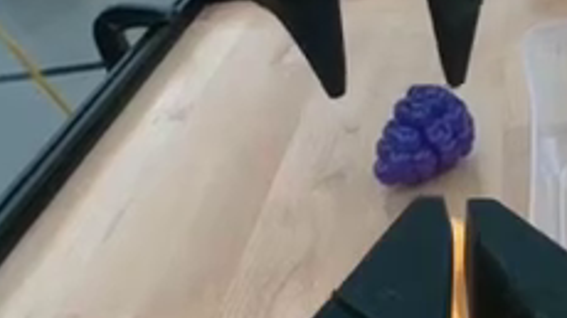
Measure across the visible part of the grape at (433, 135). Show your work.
True span ~ 5.1 cm
Edge pixels: (383, 135), (474, 135)
Span in the image = 474 - 383 = 91 px
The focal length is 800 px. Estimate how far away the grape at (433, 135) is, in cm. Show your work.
Depth = focal length * true span / span in the image = 800 * 5.1 / 91 = 44.8 cm
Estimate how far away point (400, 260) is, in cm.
8.5
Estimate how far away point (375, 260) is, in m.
0.085
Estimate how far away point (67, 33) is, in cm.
341.9
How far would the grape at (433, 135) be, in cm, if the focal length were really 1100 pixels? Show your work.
Depth = focal length * true span / span in the image = 1100 * 5.1 / 91 = 61.6 cm
